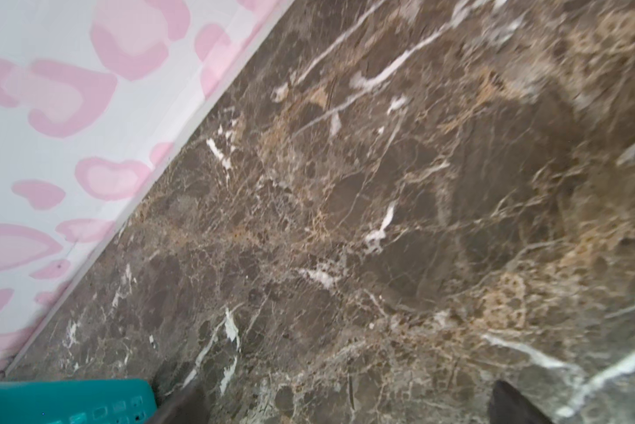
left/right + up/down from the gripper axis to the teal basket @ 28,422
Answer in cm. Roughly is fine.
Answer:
It's 18cm left and 8cm down.
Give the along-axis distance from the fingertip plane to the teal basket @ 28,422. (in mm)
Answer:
About 43mm.
